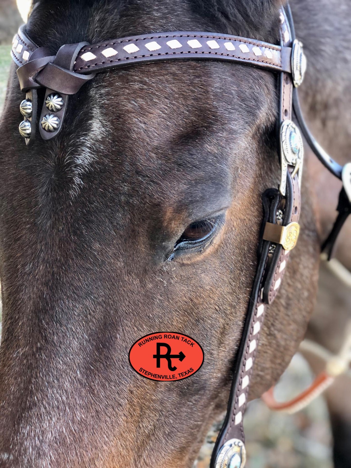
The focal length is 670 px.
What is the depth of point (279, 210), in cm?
60.2
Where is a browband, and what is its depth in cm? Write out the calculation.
Pixel: (121, 55)
Opposite edges: (20, 81), (290, 47)
Size in the image = sqrt((290 - 20)^2 + (81 - 47)^2) = 272 px
True size ≈ 21.5 cm
Depth = focal length * true size / size in the image = 670 * 21.5 / 272 = 53.0 cm
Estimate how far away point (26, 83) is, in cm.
54.1
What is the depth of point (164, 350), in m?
0.56
